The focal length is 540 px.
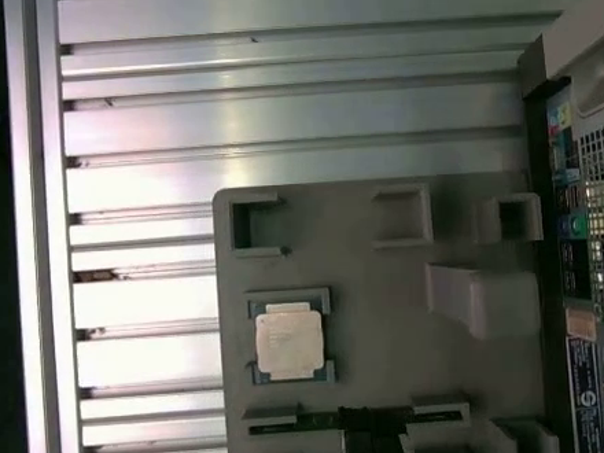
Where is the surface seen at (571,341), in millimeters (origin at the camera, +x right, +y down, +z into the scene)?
(179, 76, 348)

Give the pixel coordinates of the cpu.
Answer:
[288, 341]

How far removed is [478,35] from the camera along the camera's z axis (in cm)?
37.6

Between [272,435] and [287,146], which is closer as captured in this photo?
[272,435]

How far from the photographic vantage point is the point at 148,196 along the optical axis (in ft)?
1.251

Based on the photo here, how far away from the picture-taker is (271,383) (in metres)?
0.355

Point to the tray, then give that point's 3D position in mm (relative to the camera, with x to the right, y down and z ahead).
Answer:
(379, 301), at (53, 51, 366)

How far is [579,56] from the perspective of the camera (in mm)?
282

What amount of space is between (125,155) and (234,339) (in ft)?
0.484

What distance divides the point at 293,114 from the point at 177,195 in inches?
3.83

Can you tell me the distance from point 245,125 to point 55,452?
0.257 m

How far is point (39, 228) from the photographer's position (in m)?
0.384

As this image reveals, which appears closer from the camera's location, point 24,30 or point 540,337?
point 540,337

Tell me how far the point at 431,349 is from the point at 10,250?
3.627 ft

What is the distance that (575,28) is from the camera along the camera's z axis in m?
0.278

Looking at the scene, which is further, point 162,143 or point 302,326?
point 162,143

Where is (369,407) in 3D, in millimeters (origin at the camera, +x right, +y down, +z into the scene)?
(46, 121, 363)

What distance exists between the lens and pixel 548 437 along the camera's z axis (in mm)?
326

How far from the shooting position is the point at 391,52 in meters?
0.378
